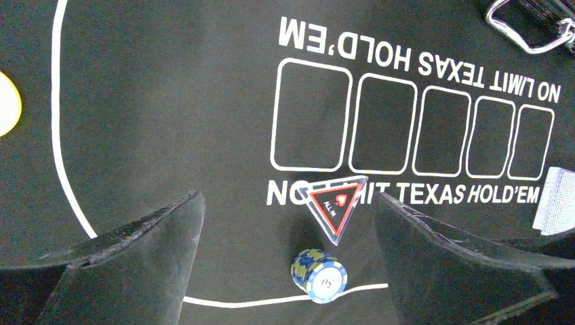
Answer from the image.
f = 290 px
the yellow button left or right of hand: left
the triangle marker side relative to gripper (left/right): right
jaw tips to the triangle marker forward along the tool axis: 0.064 metres
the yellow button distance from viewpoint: 0.179 metres
